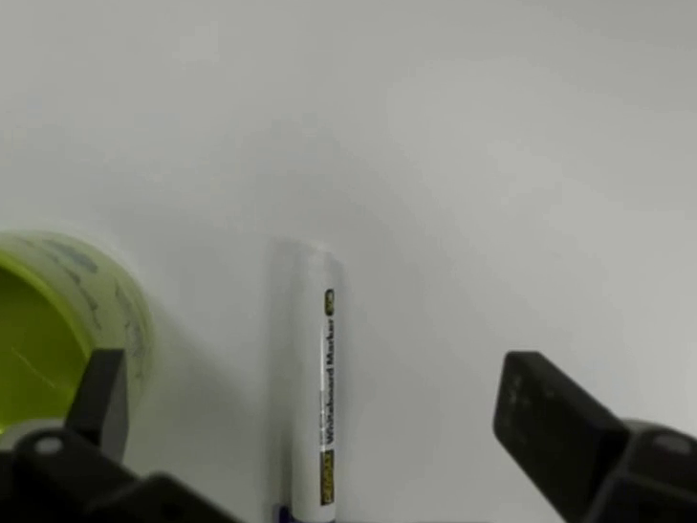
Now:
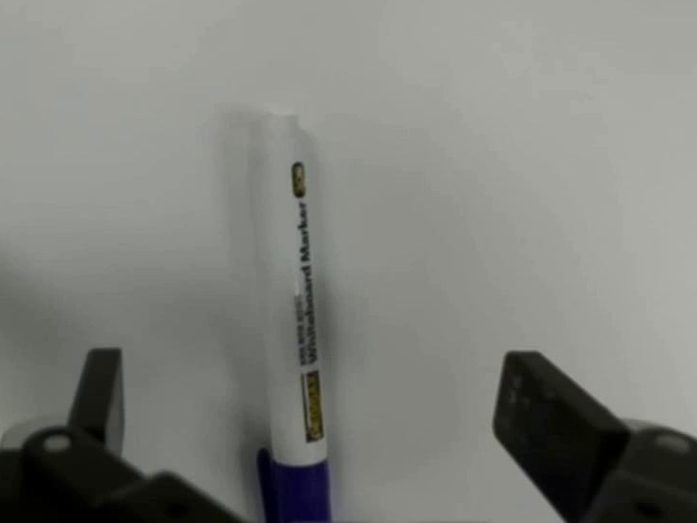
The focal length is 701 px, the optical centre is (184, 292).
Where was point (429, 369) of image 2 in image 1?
[421, 455]
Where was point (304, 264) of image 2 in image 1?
[328, 366]
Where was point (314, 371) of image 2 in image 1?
[330, 450]
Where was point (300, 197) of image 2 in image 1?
[329, 315]
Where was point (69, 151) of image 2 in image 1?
[151, 262]
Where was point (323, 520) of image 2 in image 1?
out of view
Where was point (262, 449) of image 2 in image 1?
[283, 507]
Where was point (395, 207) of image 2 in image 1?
[402, 327]
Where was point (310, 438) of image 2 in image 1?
[323, 502]
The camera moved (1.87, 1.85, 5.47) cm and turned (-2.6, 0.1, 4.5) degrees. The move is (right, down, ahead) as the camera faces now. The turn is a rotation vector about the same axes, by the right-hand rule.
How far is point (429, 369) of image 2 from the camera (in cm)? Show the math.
In image 1: (421, 455)
Lens distortion: small
Without the rotation = (421, 455) rotated by (2.6, -0.1, -4.5) degrees = (428, 403)
Parallax in y = 403 - 369 = 34 px
Pixels from centre = 403 - 292 = 111 px
Depth = (focal length · move down - pixels from centre · move ahead) / parallax = (701 · 1.85 - 111 · 5.47) / 34 = (1296.85 - 607.17) / 34 = 689.68 / 34 = 20.3 cm
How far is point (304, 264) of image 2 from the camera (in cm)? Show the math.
In image 1: (328, 366)
Lens distortion: small
Without the rotation = (328, 366) rotated by (2.6, -0.1, -4.5) degrees = (330, 323)
Parallax in y = 323 - 264 = 59 px
Pixels from centre = 323 - 292 = 31 px
Depth = (focal length · move down - pixels from centre · move ahead) / parallax = (701 · 1.85 - 31 · 5.47) / 59 = (1296.85 - 169.57) / 59 = 1127.28 / 59 = 19.1 cm
